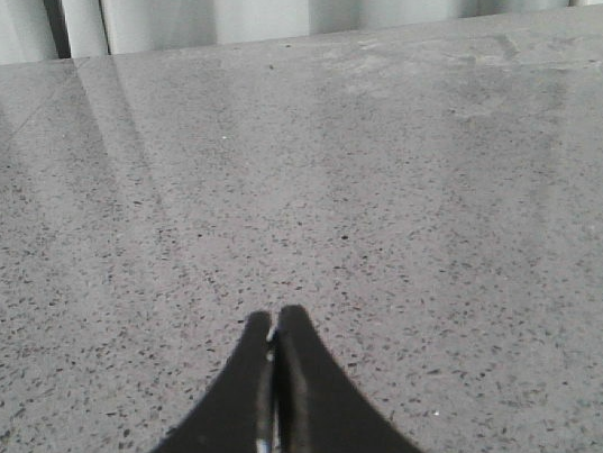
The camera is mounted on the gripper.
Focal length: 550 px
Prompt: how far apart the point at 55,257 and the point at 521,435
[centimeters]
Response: 21.8 centimeters

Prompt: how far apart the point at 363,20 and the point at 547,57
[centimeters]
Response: 22.8 centimeters

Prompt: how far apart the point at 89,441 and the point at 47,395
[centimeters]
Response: 2.9 centimeters

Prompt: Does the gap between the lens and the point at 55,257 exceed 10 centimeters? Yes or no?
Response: Yes

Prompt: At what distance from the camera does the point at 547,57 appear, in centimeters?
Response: 48.1 centimeters

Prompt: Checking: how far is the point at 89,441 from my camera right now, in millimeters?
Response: 182 millimeters

